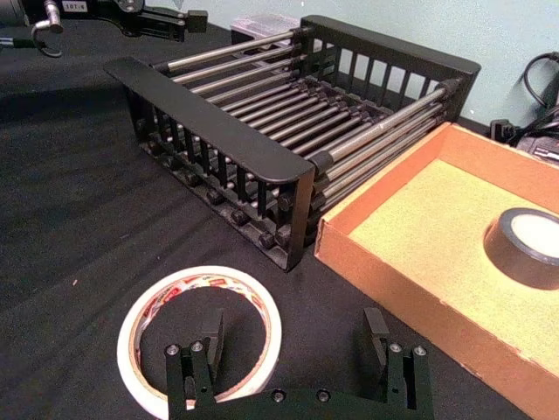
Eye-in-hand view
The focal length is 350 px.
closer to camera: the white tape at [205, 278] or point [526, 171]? white tape at [205, 278]
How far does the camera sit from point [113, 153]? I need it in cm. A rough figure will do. 34
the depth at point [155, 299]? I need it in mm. 214
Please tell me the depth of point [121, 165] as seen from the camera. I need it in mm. 326
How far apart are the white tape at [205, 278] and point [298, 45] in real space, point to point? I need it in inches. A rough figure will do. 13
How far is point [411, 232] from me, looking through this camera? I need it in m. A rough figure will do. 0.28
